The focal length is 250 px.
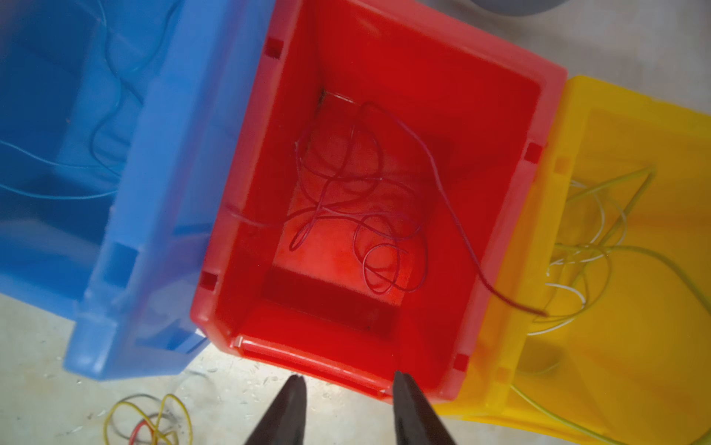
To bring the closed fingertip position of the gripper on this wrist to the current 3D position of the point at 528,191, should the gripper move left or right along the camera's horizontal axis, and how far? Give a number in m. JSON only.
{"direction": "right", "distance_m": 0.074}

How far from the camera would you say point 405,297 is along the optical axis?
0.18m

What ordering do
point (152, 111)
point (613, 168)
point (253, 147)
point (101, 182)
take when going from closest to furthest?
point (152, 111) < point (253, 147) < point (613, 168) < point (101, 182)

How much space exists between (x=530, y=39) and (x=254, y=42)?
0.639ft

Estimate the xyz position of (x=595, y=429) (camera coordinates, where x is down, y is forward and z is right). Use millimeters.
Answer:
(110, 152, 151)

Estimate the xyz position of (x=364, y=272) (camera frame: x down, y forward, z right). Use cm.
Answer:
(2.4, 17.9, 1.0)

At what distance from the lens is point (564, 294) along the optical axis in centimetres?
18.8

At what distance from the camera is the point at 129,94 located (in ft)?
0.53

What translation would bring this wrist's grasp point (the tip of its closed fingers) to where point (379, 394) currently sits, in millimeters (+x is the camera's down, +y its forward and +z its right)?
(38, 56, 17)

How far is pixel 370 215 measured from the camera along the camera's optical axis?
177 millimetres

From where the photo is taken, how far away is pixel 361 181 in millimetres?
174

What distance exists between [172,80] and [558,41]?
241 millimetres

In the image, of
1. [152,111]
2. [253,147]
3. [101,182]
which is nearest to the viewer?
[152,111]

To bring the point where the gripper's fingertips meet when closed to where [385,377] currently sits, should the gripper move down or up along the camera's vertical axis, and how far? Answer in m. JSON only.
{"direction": "down", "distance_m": 0.027}

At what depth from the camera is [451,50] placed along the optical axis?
0.10 m

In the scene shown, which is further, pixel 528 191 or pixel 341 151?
pixel 341 151

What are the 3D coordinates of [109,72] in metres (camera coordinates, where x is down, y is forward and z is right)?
(-0.099, 0.161, -0.156)

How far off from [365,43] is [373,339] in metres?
0.16

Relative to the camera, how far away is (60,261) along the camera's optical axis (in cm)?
14.5

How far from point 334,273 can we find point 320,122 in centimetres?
9.8

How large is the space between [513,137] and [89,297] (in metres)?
0.16

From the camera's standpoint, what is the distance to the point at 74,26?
0.14 m

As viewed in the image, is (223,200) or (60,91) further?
(60,91)

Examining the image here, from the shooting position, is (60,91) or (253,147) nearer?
(253,147)

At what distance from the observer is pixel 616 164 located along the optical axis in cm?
13.1

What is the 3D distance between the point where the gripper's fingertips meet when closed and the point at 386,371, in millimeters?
68

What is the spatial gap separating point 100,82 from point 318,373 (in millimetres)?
220
